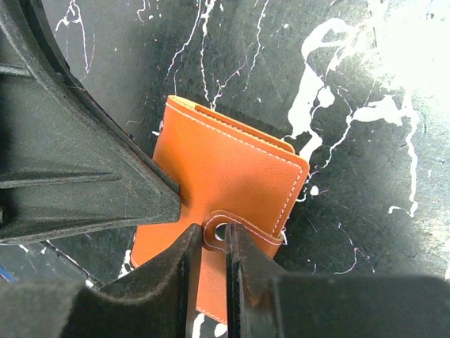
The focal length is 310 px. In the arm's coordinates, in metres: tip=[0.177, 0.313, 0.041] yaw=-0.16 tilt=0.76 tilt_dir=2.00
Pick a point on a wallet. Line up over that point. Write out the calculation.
Wallet: pixel (239, 174)
Where the gripper would land: (219, 224)
Offset right in the picture ≈ 0.010 m
Offset up in the picture ≈ 0.025 m
Picture right, in the arm's axes = (cos(yaw), sin(yaw)) = (cos(-0.16), sin(-0.16)) = (0.987, -0.159)
Picture up, in the arm's axes = (-sin(yaw), cos(yaw)) = (0.159, 0.987)
Move = offset right × picture right + offset up × picture up = 0.010 × (0.987, -0.159) + 0.025 × (0.159, 0.987) = (0.014, 0.023) m
Goal = tip + move = (0.177, 0.313) + (0.014, 0.023) = (0.191, 0.336) m
Distance to move = √(0.014² + 0.023²) = 0.027 m
Lined up already (within 0.02 m)? 0.027 ≥ 0.02, so no
